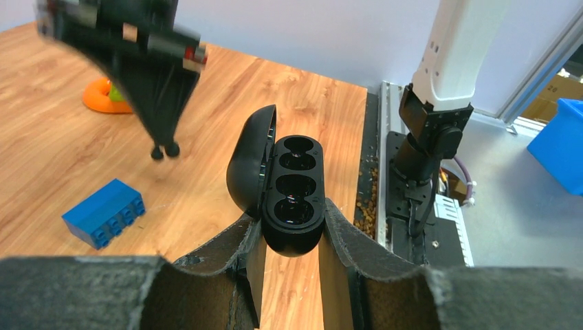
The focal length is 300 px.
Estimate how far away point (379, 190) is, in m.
0.450
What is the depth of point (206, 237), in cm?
34.1
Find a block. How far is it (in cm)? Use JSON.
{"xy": [97, 219], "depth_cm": 29.7}
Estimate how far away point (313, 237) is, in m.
0.093
